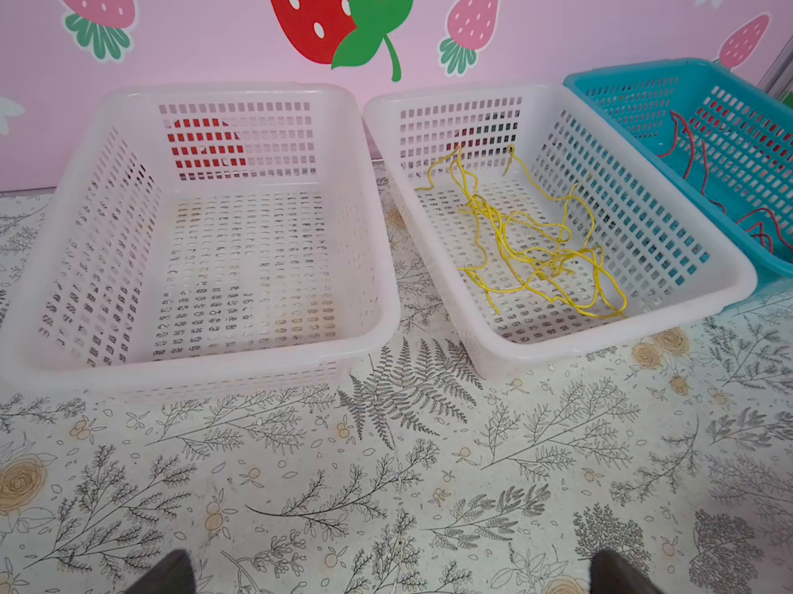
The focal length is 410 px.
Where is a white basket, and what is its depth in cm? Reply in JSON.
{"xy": [208, 278], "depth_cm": 42.8}
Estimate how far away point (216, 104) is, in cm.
45.3
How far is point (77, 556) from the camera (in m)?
0.292
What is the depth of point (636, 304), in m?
0.433
